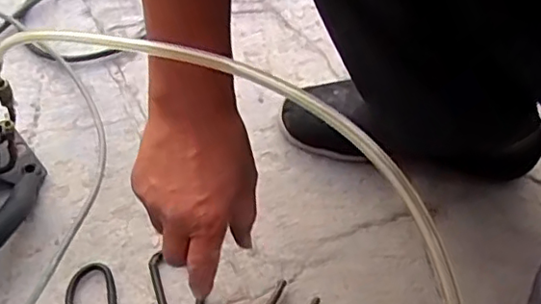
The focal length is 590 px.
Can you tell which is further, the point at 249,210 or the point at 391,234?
the point at 391,234

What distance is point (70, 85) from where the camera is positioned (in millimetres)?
706

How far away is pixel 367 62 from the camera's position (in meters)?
0.551

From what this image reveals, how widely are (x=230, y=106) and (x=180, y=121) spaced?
0.041 metres

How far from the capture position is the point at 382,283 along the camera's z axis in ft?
1.965

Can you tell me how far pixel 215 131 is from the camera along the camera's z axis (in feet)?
1.447

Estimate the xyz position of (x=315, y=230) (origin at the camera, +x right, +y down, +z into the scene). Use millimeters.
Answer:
(45, 82, 624)

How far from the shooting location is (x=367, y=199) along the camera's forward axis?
0.655 metres

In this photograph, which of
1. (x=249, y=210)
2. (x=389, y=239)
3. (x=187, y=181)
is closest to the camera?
(x=187, y=181)

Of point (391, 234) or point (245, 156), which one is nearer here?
point (245, 156)

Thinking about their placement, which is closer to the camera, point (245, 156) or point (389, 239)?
point (245, 156)

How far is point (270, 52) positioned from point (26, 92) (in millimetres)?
304

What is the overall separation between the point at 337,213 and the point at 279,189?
0.215 ft

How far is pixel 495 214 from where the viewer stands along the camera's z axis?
65.9 cm

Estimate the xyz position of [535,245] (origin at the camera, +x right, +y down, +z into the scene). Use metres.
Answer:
(0.262, 0.096, 0.634)

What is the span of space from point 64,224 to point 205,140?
24.8 cm

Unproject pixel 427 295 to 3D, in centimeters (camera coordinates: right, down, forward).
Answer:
(15.1, 14.1, 59.5)

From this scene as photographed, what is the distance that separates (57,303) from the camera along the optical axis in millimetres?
552

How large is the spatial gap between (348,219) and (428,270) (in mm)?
92

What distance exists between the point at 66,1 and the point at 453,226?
55.0 cm

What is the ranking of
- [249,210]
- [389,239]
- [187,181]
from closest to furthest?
[187,181]
[249,210]
[389,239]

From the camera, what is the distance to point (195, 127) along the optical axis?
1.410ft

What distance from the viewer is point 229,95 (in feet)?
1.466
